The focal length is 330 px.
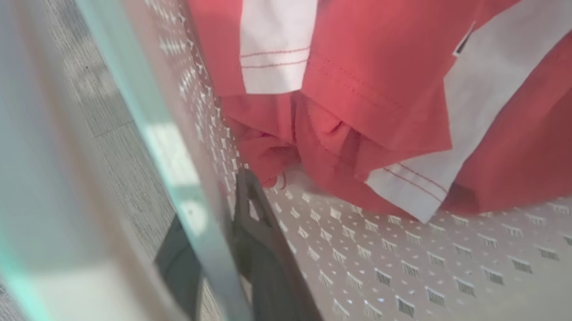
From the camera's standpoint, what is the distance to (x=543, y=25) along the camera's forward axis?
0.12 meters

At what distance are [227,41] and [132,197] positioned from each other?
179 millimetres

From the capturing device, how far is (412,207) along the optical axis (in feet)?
0.49

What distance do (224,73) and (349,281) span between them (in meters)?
0.10

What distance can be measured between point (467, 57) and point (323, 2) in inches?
2.26

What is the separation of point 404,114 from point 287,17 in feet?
0.18

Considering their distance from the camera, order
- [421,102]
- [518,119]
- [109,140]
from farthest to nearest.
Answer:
[109,140]
[518,119]
[421,102]

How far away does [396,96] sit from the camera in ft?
0.41

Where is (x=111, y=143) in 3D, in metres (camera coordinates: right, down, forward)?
(-0.131, -0.012, 0.233)

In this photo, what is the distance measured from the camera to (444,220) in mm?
165

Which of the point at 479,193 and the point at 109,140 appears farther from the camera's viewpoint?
the point at 109,140

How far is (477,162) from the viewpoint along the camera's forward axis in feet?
0.49

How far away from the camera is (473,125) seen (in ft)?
0.46

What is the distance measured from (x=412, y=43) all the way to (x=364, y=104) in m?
0.03

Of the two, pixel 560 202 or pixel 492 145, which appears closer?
pixel 492 145

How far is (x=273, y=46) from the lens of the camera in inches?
4.74

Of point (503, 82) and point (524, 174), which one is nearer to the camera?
point (503, 82)

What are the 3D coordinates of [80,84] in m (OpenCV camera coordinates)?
(-0.147, -0.054, 0.216)

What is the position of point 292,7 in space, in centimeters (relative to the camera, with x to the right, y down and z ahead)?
(0.2, -5.3, 11.4)

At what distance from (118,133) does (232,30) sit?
157 mm

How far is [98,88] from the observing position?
0.22 m

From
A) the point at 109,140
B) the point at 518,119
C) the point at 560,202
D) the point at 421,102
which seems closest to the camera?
the point at 421,102

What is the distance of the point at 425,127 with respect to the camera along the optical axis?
13.2cm
